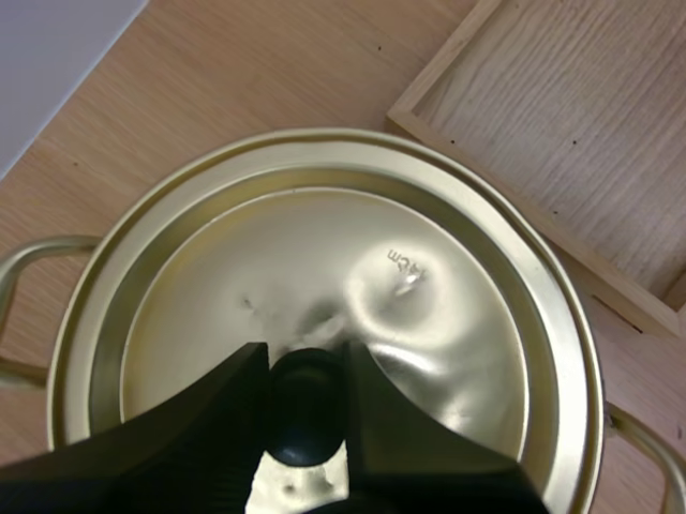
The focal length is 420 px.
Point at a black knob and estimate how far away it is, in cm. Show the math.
Position in the image: (306, 411)
Endpoints: (306, 348), (306, 467)
Apparent size = 467 - 348 = 119 px
Real size ~ 3.3 cm
Distance = focal length * real size / apparent size = 420 * 3.3 / 119 = 11.6 cm
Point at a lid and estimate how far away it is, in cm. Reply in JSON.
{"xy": [429, 322], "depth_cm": 13.5}
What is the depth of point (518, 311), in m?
0.13
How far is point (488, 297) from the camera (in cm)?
13.4
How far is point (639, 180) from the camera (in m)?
0.20
